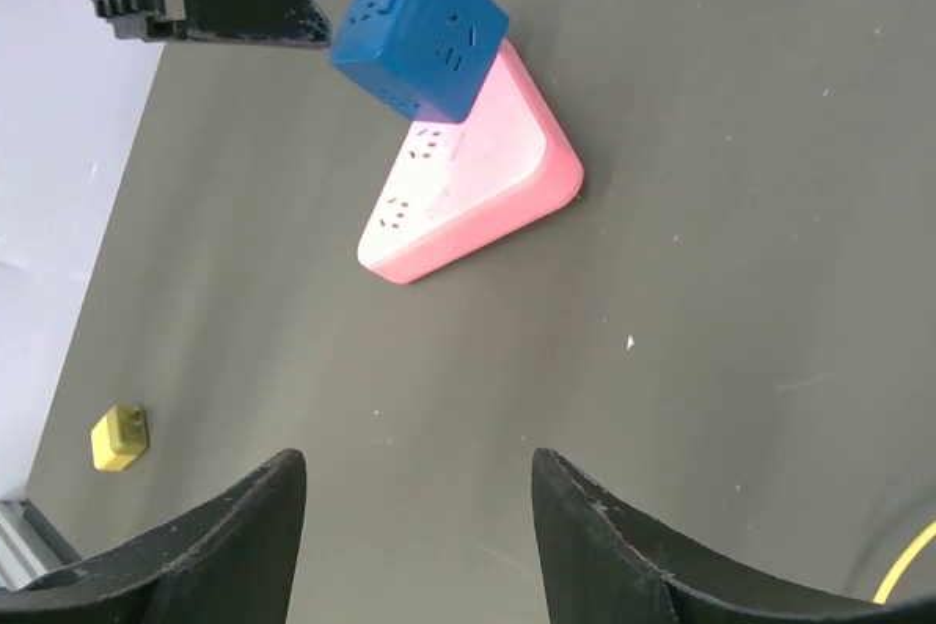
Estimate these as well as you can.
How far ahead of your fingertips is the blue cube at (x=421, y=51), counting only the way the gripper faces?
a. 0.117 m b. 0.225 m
b. 0.225 m
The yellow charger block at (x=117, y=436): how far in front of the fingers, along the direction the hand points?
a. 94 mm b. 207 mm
b. 207 mm
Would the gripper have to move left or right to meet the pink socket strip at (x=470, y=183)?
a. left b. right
b. right
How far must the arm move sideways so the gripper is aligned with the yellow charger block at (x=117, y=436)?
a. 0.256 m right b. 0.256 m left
b. 0.256 m left
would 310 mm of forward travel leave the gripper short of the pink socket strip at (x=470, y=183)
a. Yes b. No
b. No
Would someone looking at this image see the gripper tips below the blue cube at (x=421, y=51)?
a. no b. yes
b. yes
